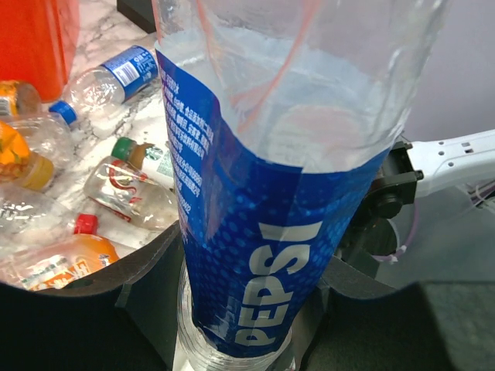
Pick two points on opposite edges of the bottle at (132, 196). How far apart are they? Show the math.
Real size ≈ 5.7 cm
Edge pixels: (120, 216), (146, 176)
Size in pixels = √((146 - 120)² + (216 - 176)²) = 48 px
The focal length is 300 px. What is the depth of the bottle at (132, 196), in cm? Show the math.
Distance from the camera = focal length · real size / size in pixels = 300 · 5.7 / 48 = 35.6 cm
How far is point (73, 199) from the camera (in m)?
0.376
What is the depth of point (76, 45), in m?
0.500
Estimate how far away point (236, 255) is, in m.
0.065
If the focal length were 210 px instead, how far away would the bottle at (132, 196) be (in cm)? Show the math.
Distance from the camera = focal length · real size / size in pixels = 210 · 5.7 / 48 = 24.9 cm
